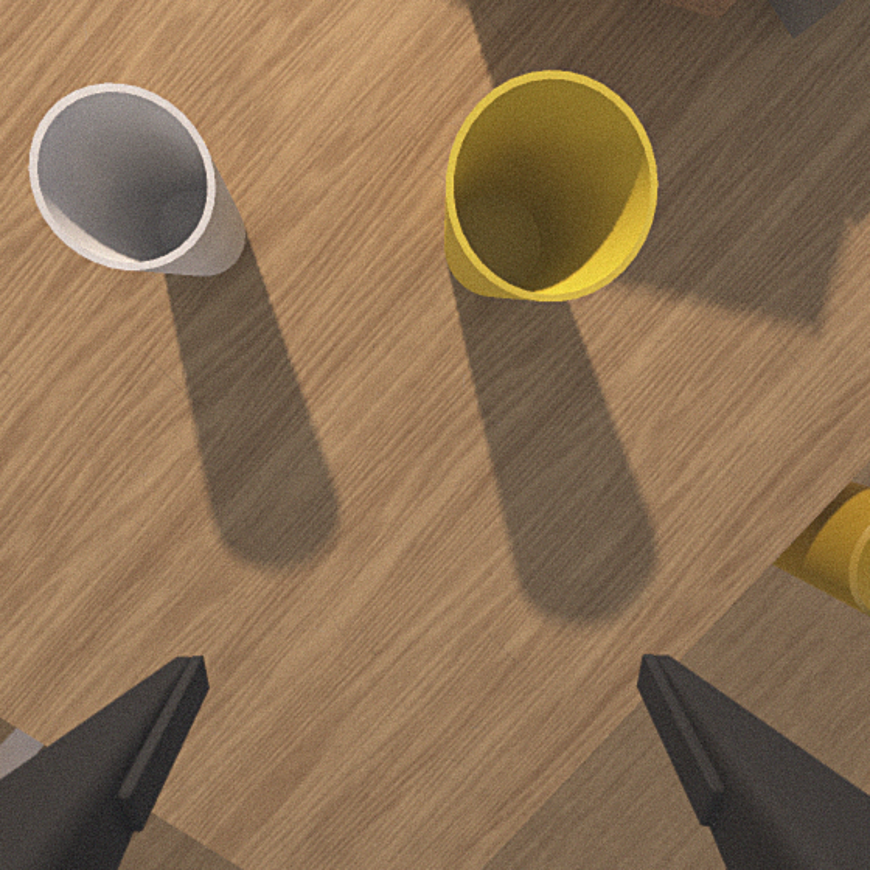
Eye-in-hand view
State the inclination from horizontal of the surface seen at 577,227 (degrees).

roughly 83°

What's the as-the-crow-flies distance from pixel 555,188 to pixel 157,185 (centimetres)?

roughly 21.0 cm

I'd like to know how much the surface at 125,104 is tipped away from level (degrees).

roughly 84°

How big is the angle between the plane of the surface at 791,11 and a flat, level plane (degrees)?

roughly 90°

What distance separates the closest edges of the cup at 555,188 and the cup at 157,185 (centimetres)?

roughly 9.4 cm

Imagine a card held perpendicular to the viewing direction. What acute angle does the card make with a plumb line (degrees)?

roughly 79°

